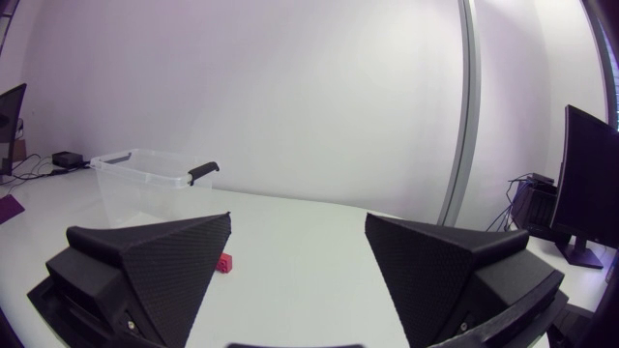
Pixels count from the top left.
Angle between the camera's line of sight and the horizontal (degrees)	13 deg
